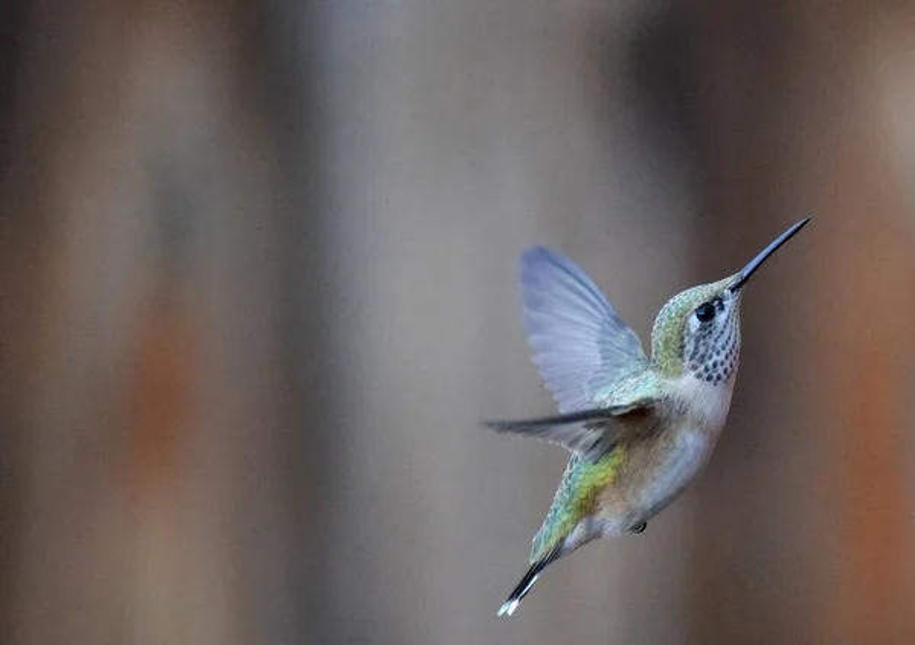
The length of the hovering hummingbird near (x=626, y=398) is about 8.6 cm.
